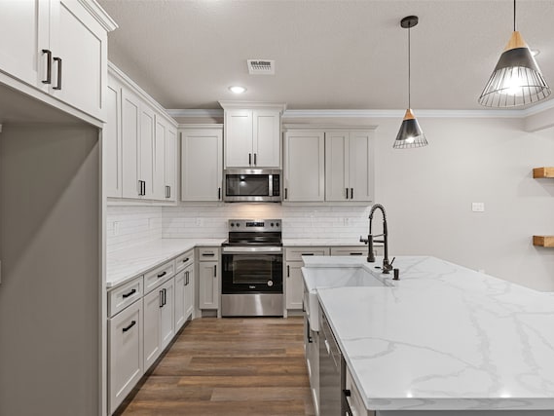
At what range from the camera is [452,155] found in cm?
485

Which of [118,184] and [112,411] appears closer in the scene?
[112,411]

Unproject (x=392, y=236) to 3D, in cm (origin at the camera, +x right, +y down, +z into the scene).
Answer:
(155, 38, 481)

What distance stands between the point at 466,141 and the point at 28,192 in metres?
4.93

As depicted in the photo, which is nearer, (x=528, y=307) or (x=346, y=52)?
(x=528, y=307)

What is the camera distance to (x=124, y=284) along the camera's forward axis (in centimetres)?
226

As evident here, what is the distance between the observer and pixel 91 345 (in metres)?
1.87

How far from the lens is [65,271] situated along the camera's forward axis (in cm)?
187

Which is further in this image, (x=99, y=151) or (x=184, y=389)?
(x=184, y=389)

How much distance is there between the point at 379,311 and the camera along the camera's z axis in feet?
4.57

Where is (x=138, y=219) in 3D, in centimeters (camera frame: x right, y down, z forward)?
(-157, 13, 410)

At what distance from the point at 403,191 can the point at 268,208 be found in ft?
6.04

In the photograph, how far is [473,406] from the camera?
0.77 meters

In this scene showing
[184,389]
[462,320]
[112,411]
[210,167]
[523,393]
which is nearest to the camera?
[523,393]

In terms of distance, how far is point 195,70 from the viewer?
342cm

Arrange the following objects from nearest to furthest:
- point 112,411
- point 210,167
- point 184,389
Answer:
point 112,411 < point 184,389 < point 210,167

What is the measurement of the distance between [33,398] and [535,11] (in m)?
3.81

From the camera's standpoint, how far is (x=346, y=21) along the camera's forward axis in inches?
99.6

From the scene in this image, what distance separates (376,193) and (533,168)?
2131mm

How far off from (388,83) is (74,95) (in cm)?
313

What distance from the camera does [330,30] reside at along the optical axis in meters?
2.65

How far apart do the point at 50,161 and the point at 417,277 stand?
6.83 ft

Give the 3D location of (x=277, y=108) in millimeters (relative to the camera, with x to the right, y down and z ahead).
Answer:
(13, -1221, 4430)
